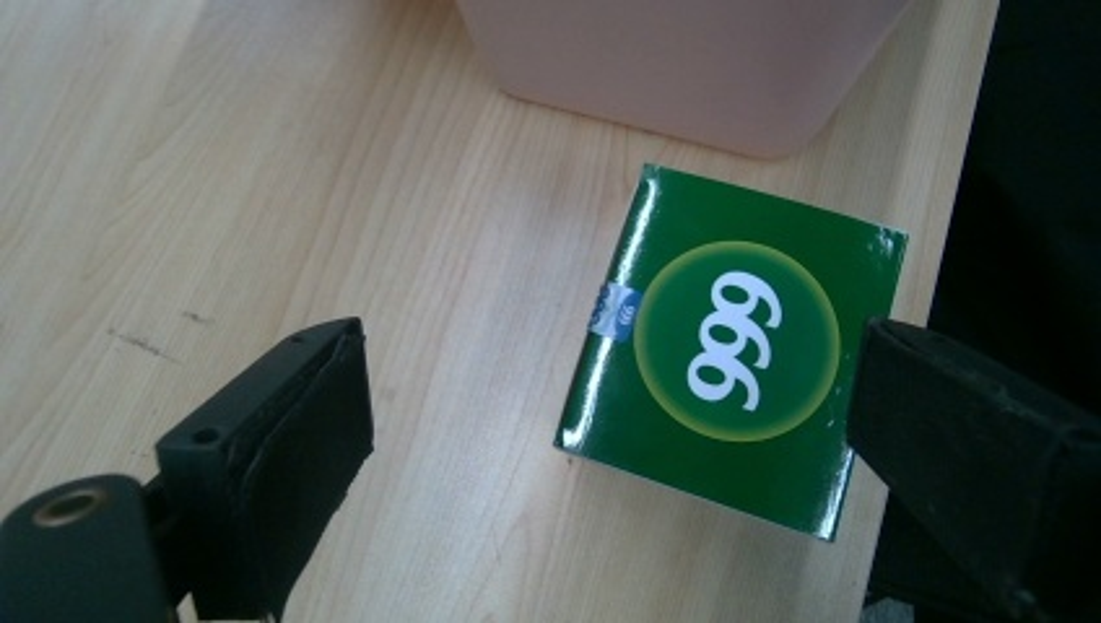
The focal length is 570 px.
The small blue label is the target; the vertical direction the pink box @ column 689, row 66 needs to travel in the image is down.
Toward the green carton @ column 736, row 351, the pink box @ column 689, row 66 must move in the image in this vertical direction: down.
